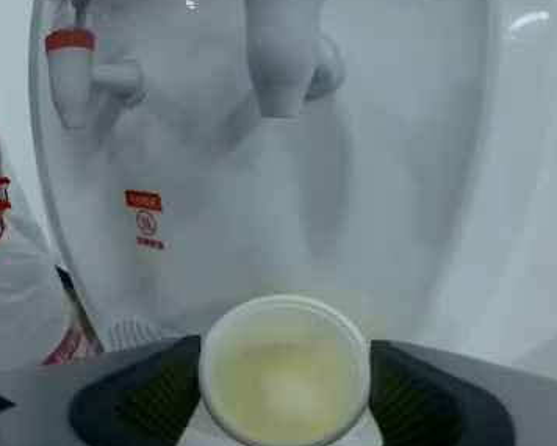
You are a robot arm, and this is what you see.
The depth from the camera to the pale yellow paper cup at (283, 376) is 0.09 m.
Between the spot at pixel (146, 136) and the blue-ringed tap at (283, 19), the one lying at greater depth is the spot at pixel (146, 136).
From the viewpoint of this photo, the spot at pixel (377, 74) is 0.08 m away.
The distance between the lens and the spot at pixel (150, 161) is 0.13 m.
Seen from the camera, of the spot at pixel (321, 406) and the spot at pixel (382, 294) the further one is the spot at pixel (382, 294).
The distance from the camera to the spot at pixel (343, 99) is 0.09 m.
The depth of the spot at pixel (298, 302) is 0.10 m.
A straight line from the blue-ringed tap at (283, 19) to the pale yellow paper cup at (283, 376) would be 0.12 m long.
